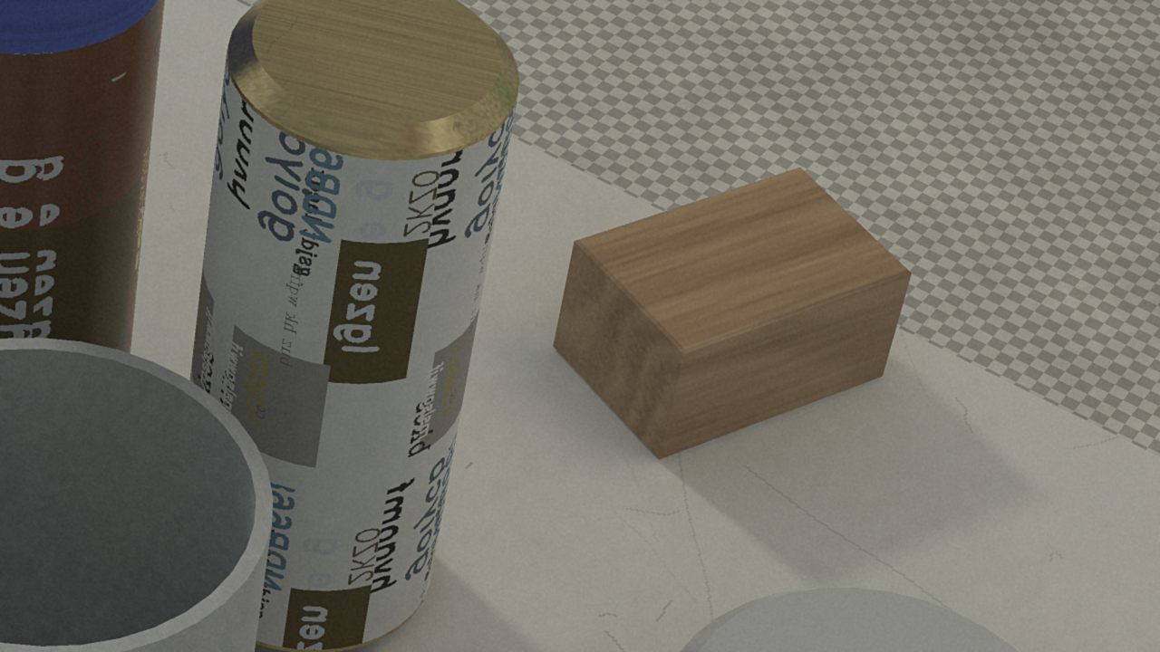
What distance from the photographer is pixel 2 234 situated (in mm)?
674

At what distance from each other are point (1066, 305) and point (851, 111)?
19.0 centimetres

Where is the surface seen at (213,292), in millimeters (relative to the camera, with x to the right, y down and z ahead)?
(-68, -6, 656)

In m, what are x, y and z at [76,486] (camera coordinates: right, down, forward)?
(-0.094, 0.030, 0.657)

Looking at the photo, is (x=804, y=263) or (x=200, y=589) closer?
(x=200, y=589)

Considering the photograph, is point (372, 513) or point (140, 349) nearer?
point (372, 513)

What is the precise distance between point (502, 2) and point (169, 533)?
1440mm

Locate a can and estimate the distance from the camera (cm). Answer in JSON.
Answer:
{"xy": [352, 288], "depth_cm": 63.5}

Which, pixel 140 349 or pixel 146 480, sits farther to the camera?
pixel 140 349

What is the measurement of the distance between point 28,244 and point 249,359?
5.5 centimetres

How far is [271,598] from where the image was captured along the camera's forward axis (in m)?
0.688

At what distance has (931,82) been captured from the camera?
6.833 feet

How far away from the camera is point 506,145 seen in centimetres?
63.8

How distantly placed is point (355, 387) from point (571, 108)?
136.5 centimetres

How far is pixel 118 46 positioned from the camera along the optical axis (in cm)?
65.8

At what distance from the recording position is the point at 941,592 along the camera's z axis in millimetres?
744

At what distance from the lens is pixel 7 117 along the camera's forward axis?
2.153ft

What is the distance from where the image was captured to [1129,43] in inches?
84.49
